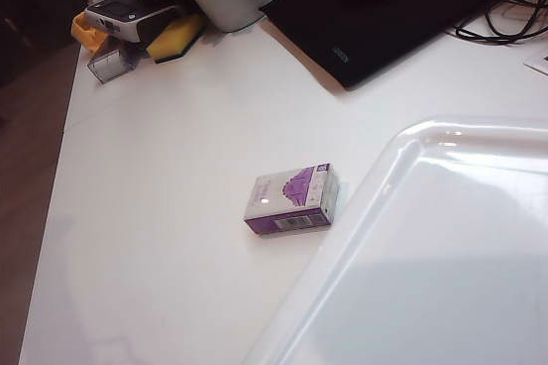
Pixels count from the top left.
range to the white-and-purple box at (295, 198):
0.379 m.
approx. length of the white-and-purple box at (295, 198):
0.081 m.
